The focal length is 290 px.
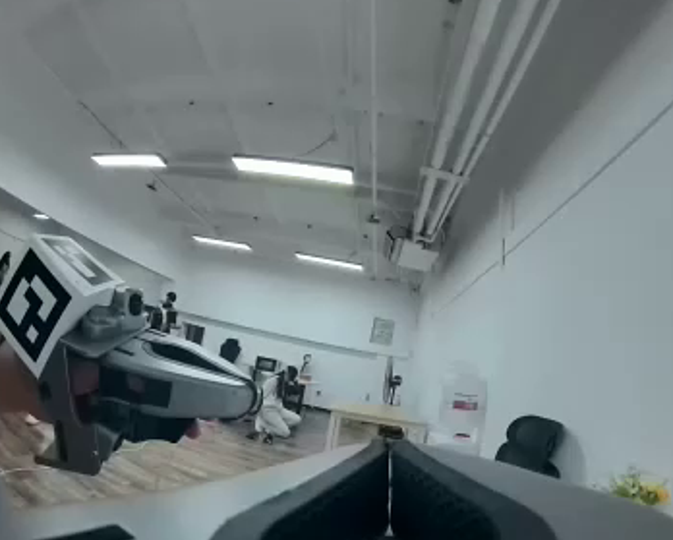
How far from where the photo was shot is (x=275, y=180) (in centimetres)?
414.1

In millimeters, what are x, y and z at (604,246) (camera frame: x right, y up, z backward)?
(960, 115, -802)

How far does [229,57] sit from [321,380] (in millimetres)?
4886

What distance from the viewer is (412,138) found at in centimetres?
291.4

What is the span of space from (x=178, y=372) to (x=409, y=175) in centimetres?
363.0

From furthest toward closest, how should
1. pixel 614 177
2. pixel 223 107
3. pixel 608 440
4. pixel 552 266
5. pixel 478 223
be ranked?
pixel 223 107 → pixel 478 223 → pixel 552 266 → pixel 614 177 → pixel 608 440

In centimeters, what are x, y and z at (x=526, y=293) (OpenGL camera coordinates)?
(104.7, -11.0, -140.4)

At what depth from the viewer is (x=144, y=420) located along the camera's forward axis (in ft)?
0.62

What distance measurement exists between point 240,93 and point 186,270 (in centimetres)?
436.7

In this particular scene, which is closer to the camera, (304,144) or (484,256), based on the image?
(484,256)

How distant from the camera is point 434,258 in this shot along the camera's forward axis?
13.069ft

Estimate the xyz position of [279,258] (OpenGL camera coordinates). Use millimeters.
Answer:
(-1135, 236, -5937)

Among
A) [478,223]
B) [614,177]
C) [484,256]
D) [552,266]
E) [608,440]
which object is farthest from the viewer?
[478,223]

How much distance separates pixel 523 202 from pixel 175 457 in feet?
11.96

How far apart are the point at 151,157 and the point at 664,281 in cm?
405.1

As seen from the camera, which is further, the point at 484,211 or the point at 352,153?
the point at 352,153

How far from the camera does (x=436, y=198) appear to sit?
2669mm

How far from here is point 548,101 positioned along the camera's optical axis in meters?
1.40

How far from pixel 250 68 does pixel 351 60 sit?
1.02m

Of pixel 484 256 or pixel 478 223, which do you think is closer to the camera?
pixel 484 256

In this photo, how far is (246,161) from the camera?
2.84 meters

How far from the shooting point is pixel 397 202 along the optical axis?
3887mm

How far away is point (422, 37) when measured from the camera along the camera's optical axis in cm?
195.7
